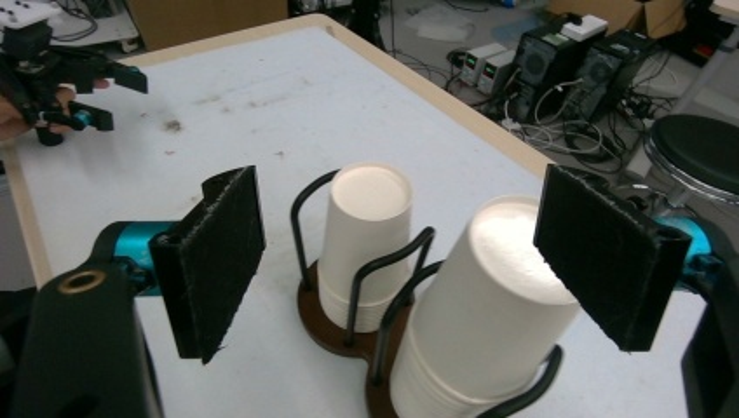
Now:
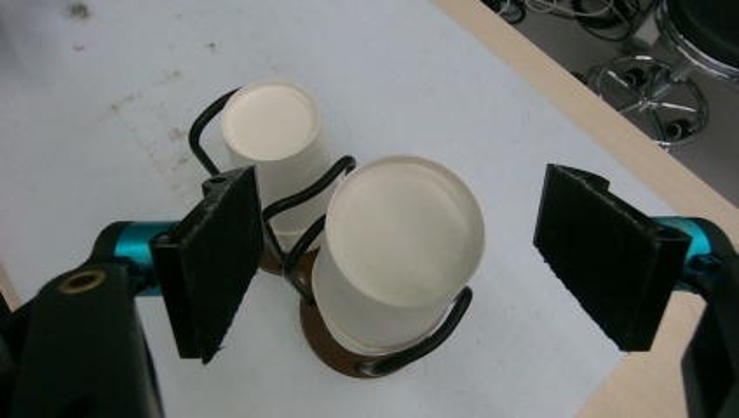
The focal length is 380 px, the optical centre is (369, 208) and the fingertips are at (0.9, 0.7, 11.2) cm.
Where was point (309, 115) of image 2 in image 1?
[402, 190]
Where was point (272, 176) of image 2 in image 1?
[370, 236]
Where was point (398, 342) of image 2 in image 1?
[500, 390]
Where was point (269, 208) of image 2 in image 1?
[364, 267]
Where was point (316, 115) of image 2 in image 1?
[409, 190]
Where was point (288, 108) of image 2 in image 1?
[385, 183]
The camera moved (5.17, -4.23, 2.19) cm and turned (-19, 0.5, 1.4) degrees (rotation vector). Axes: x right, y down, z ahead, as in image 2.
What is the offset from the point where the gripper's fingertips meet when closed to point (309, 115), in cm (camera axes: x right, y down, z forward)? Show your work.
Match in image 1: (402, 190)
Lens distortion: small
Without the rotation = (402, 190) rotated by (19, -0.5, -1.4) degrees = (399, 56)
Shift in x = 399 - 309 = 90 px
Pixels from centre = 399 - 369 = 30 px
Depth = (focal length * move right - pixels from centre * move ahead) / shift = (380 * 5.17 - 30 * 2.19) / 90 = (1964.6 - 65.7) / 90 = 1898.9 / 90 = 21.1 cm
Right of the camera = (x - centre x) * depth / focal length = (309 - 369) * 21.1 / 380 = -3.3 cm
Down from the camera = (y - centre y) * depth / focal length = (115 - 208) * 21.1 / 380 = -5.2 cm
From the fingertips = (right, down, depth) - fingertips = (-3.3, -5.2, 21.1) - (0.9, 0.7, 11.2) = (-4.2, -5.9, 9.9) cm
Between the fingers? no
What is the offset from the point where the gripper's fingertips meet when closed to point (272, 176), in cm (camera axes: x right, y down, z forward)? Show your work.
Match in image 1: (370, 236)
Lens distortion: small
Without the rotation = (370, 236) rotated by (19, -0.5, -1.4) degrees = (366, 108)
Shift in x = 366 - 272 = 94 px
Pixels from centre = 366 - 369 = -3 px
Depth = (focal length * move right - pixels from centre * move ahead) / shift = (380 * 5.17 - (-3) * 2.19) / 94 = (1964.6 - (-6.57)) / 94 = 1971.17 / 94 = 21.0 cm
Right of the camera = (x - centre x) * depth / focal length = (272 - 369) * 21.0 / 380 = -5.4 cm
Down from the camera = (y - centre y) * depth / focal length = (176 - 208) * 21.0 / 380 = -1.8 cm
From the fingertips = (right, down, depth) - fingertips = (-5.4, -1.8, 21.0) - (0.9, 0.7, 11.2) = (-6.3, -2.5, 9.8) cm
Between the fingers? no
